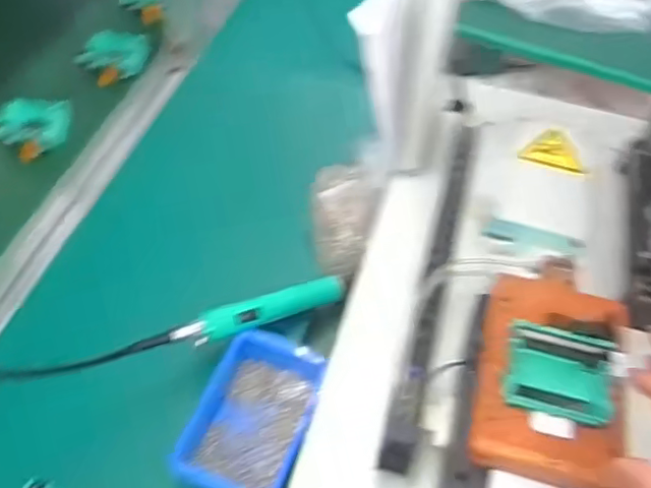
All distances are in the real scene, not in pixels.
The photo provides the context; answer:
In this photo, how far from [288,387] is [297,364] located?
0.025m

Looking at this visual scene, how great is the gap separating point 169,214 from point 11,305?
21.4 cm

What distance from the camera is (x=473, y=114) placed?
2.424 ft

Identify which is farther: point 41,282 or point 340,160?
point 340,160

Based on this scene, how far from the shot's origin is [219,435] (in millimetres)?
594

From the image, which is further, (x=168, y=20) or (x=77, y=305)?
(x=168, y=20)

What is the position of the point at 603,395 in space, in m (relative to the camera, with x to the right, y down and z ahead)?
(0.190, 0.103, 0.411)

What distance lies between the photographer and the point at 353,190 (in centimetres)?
72.2

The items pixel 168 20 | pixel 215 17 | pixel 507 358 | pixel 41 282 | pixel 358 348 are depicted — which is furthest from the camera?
pixel 215 17

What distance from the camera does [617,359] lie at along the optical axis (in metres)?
0.421

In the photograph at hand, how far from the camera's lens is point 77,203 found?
78.0 cm

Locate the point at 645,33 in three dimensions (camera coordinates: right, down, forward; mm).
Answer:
(579, -381, 1081)

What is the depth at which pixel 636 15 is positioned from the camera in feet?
3.510

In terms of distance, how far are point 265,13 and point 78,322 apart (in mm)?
577

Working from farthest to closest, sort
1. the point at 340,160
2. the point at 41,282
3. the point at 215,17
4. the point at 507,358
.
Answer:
the point at 215,17
the point at 340,160
the point at 41,282
the point at 507,358

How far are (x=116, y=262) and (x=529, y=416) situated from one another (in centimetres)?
56.1

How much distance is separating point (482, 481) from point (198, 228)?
540 millimetres

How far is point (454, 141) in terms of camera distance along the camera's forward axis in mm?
694

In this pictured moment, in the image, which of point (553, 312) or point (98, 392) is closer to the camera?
point (553, 312)

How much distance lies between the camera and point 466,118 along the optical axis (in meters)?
0.740

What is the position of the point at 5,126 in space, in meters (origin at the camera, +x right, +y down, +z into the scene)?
(-0.411, -0.153, 0.821)

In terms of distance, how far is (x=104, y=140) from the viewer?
858 mm

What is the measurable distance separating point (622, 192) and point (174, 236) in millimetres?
549
